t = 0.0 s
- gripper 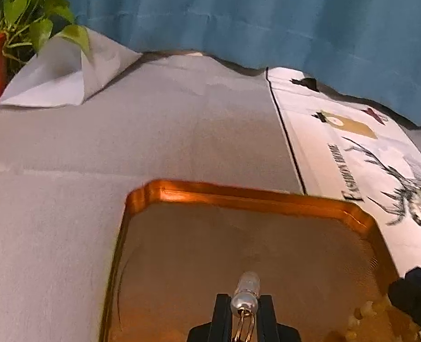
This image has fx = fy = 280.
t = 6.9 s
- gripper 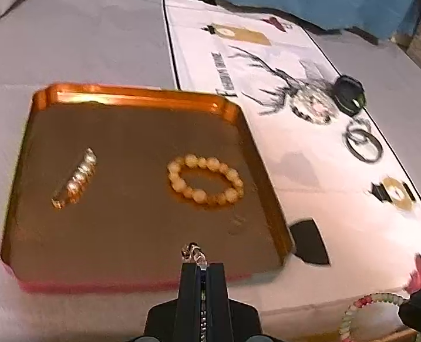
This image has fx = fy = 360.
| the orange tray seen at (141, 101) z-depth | 17.2 in. |
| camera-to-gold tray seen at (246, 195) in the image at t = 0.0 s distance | 10.8 in. |
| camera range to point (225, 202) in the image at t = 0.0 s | 10.8 in. |
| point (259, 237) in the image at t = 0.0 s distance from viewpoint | 9.7 in. |
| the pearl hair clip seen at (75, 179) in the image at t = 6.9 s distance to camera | 13.0 in. |
